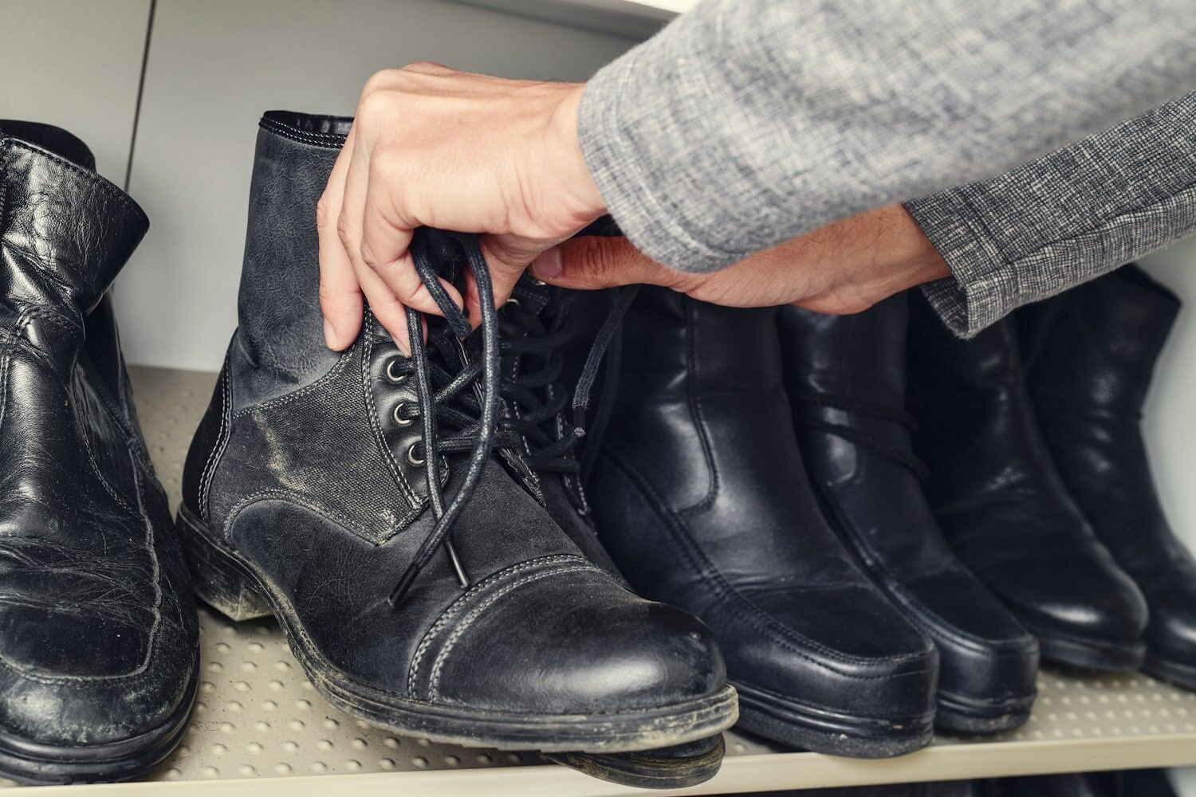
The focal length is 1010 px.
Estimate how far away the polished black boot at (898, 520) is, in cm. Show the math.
Opposite edges: (831, 315), (989, 736)
Physical span ≈ 34.8 cm
Span in the image = sqrt((989 - 831)^2 + (736 - 315)^2) = 450 px
Distance from the camera = focal length * physical span / span in the image = 1010 * 34.8 / 450 = 78.1 cm
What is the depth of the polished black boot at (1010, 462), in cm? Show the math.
Opposite edges: (915, 293), (1103, 673)
Physical span ≈ 37.2 cm
Span in the image = sqrt((1103 - 915)^2 + (673 - 293)^2) = 424 px
Distance from the camera = focal length * physical span / span in the image = 1010 * 37.2 / 424 = 88.6 cm
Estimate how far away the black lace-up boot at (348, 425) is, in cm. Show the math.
Opposite edges: (263, 119), (702, 740)
Physical span ≈ 39.2 cm
Span in the image = sqrt((702 - 263)^2 + (740 - 119)^2) = 761 px
Distance from the camera = focal length * physical span / span in the image = 1010 * 39.2 / 761 = 52.0 cm
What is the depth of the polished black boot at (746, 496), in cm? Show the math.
Opposite edges: (640, 290), (864, 758)
Physical span ≈ 35.1 cm
Span in the image = sqrt((864 - 640)^2 + (758 - 290)^2) = 519 px
Distance from the camera = focal length * physical span / span in the image = 1010 * 35.1 / 519 = 68.3 cm
